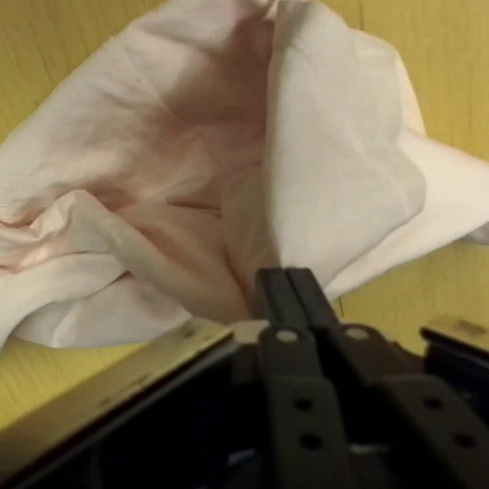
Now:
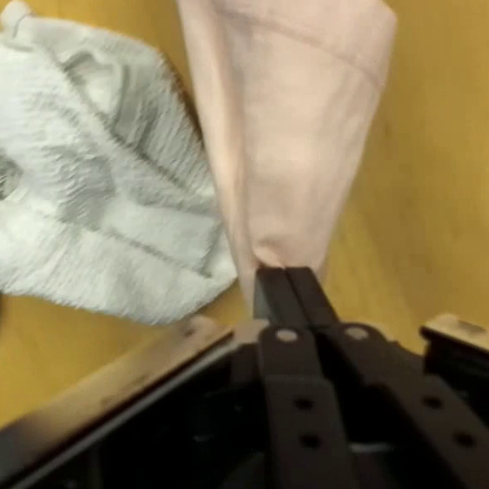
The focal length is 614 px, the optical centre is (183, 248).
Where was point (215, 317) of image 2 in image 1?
out of view
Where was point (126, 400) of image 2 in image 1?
on the gripper
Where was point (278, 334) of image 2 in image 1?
on the gripper
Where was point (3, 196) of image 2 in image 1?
out of view
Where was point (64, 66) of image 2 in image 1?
out of view
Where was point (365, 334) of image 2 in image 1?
on the gripper
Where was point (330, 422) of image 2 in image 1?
on the gripper
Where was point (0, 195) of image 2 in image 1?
out of view
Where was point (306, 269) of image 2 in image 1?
on the gripper
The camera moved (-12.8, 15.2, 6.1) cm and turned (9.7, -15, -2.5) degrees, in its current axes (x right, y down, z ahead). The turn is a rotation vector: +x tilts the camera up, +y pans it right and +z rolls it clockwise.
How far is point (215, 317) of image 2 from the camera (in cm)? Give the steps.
Match in image 1: out of view, so can't triangulate
Depth by eye ≈ 41.2 cm
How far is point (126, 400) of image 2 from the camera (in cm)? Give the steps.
Match in image 1: it moves with the camera, so can't triangulate
Depth by eye ≈ 10.4 cm
